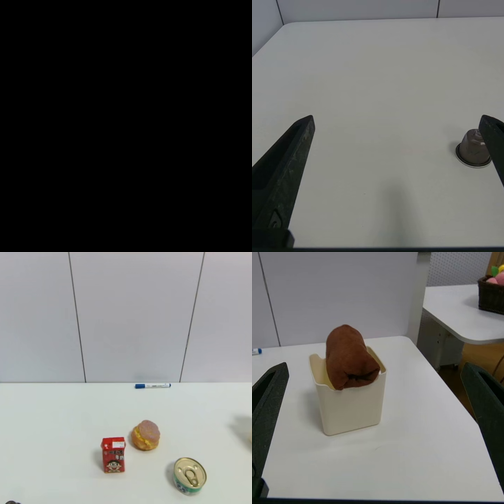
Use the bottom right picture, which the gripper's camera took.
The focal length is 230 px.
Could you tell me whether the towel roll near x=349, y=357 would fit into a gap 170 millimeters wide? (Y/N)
Y.
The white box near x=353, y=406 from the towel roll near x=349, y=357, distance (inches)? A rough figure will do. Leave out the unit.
4
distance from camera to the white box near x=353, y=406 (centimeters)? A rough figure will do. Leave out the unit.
38
